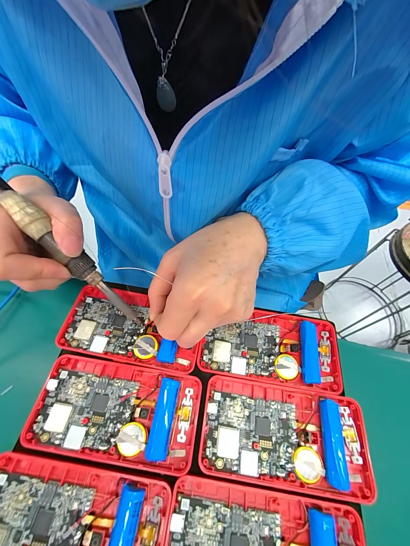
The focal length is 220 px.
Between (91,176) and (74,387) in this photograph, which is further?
(91,176)

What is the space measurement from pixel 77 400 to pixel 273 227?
20.7 cm

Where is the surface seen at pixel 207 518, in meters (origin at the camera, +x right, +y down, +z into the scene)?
(0.001, 0.156, 0.142)

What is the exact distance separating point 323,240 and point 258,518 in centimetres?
20.3

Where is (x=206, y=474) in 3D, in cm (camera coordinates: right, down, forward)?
(0.1, 13.6, 15.1)

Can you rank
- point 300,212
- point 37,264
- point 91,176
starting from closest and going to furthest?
1. point 37,264
2. point 300,212
3. point 91,176

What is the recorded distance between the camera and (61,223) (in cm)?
16.4

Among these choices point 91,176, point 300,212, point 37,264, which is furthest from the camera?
point 91,176

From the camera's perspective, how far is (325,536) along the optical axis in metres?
0.136

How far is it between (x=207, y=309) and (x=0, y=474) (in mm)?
174

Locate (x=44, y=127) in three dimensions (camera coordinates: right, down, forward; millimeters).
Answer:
(-173, -156, 241)

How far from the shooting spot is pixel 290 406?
6.99 inches

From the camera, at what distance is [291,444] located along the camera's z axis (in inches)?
6.47

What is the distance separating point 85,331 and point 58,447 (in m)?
0.081

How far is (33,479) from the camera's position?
0.487 ft

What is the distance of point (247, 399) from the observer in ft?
0.584

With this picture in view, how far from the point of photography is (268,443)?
0.539 feet

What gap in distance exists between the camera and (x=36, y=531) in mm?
136

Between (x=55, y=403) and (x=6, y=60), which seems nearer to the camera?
(x=55, y=403)

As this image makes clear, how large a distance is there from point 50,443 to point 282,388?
17.5 centimetres

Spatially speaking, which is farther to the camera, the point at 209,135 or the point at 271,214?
the point at 271,214

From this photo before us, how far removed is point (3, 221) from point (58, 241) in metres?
0.039

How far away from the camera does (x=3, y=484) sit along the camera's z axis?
146mm
